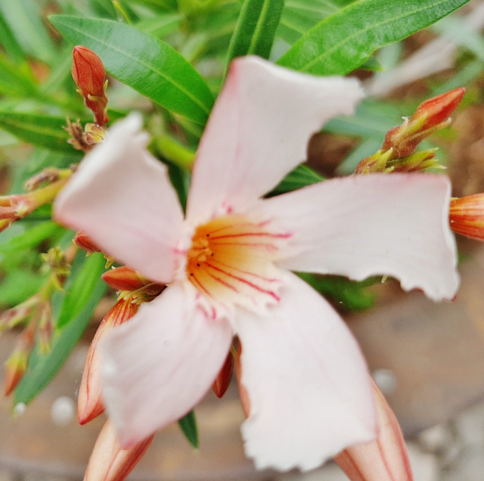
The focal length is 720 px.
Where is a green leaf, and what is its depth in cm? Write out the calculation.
Pixel: (142, 63)
Edges: (54, 15), (211, 107)
Size in pixels = √((211 − 54)² + (107 − 15)²) = 182 px
Real size ≈ 2.4 cm
Depth = focal length × real size / size in pixels = 720 × 2.4 / 182 = 9.5 cm
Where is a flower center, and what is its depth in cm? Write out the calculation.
Pixel: (236, 261)
Edges: (192, 241), (279, 281)
Size in pixels = √((279 − 192)² + (281 − 241)²) = 96 px
Real size ≈ 1.2 cm
Depth = focal length × real size / size in pixels = 720 × 1.2 / 96 = 9.0 cm
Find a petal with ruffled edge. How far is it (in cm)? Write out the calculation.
Pixel: (371, 229)
Edges: (254, 211), (454, 241)
Size in pixels = √((454 − 254)² + (241 − 211)²) = 202 px
Real size ≈ 2.3 cm
Depth = focal length × real size / size in pixels = 720 × 2.3 / 202 = 8.2 cm
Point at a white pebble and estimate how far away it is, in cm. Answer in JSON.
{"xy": [62, 411], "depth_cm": 18.3}
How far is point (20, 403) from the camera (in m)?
0.128
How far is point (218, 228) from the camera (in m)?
0.092
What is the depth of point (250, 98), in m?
0.076
